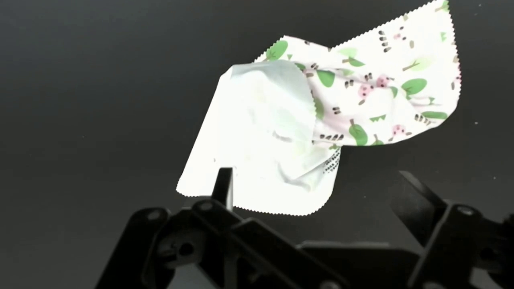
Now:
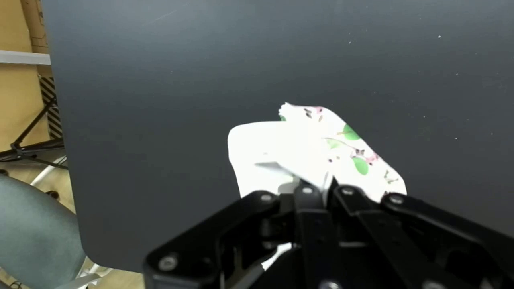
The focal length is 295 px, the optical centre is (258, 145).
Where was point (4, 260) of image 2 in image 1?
out of view
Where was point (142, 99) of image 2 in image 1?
out of view
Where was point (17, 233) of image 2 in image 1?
out of view
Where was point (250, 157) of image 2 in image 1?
moved
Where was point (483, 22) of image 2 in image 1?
out of view
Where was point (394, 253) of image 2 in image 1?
on the gripper
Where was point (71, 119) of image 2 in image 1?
out of view
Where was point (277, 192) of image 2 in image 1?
moved
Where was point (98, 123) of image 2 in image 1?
out of view
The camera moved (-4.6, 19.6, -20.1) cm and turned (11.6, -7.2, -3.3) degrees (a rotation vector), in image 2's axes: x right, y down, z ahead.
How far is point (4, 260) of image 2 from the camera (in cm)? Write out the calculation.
In image 1: out of view, so can't triangulate
Estimated depth: about 125.5 cm
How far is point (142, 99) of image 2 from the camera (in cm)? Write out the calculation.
In image 1: out of view, so can't triangulate
Estimated depth: about 56.2 cm
